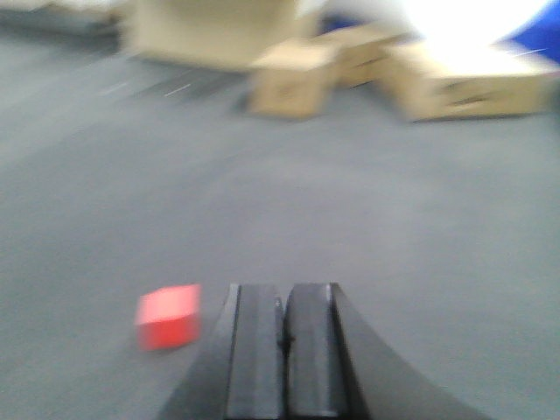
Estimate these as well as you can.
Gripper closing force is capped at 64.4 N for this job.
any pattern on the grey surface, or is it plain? Mostly plain, with faint lighter smudges
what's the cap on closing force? 64.4 N
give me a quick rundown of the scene The view is blurry and looks across a dark grey surface, with the dark gripper fingers at the bottom and a small red block just to their left. Several tan, cardboard-looking boxes sit along the top, with a bright white area and some blue at the upper right.
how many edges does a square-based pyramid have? 8 edges
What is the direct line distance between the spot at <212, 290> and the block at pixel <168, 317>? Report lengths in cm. 8.0 cm
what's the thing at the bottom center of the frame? It's the pair of dark gripper fingers.
